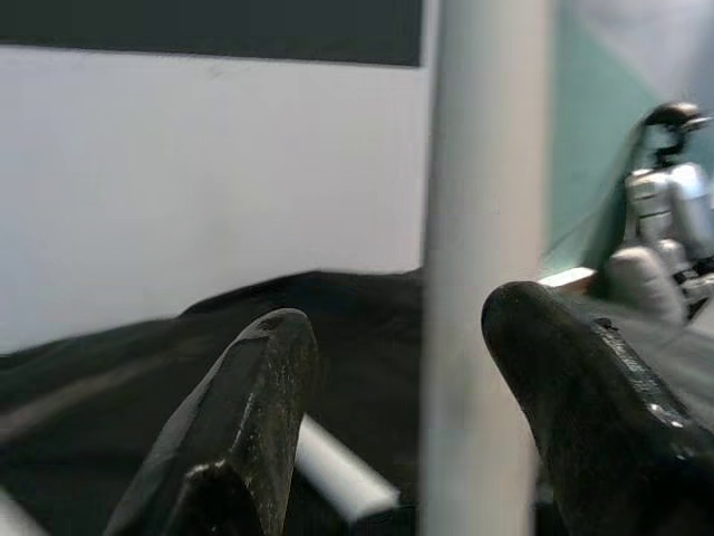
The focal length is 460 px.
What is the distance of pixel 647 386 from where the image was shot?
0.205 ft

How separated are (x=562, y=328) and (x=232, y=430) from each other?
55 mm

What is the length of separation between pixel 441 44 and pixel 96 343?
0.521 meters

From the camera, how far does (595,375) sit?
0.067m

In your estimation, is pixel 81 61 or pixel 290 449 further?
pixel 81 61

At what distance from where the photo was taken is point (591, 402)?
0.066 meters

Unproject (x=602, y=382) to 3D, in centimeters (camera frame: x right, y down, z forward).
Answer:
(3.5, 1.6, 6.5)

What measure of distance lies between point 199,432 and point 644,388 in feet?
0.200

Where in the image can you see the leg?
(480,257)

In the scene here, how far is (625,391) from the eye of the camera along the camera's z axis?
0.205ft

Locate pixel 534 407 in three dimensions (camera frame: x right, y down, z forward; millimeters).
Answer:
(31, 25, 82)

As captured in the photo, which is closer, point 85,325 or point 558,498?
point 558,498

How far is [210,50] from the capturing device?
51.4cm

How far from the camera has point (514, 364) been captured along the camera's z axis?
92mm

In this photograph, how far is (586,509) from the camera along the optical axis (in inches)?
2.62

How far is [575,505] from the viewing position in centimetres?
6.9
